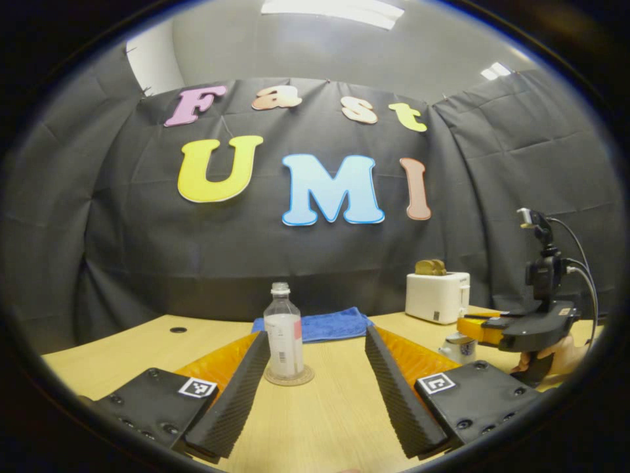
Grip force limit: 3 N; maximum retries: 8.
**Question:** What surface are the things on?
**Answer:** They are on a light wooden table.

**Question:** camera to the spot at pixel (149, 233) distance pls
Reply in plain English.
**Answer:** Close to 25 inches.

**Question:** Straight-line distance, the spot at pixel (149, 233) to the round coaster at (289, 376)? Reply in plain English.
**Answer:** Straight line: 29 inches.

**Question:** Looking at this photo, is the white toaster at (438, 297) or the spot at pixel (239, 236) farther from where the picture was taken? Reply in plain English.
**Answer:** That's the spot at pixel (239, 236).

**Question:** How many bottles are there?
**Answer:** There is one bottle.

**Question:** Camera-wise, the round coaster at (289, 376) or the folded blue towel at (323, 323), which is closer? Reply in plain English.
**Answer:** That would be the round coaster.

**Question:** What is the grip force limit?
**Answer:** 3 N

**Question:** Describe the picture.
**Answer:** A gripper with two jaws faces a clear bottle on a wooden table, with a blue towel, a white toaster and another hand-held device nearby, and colorful letters on a black curtain behind.

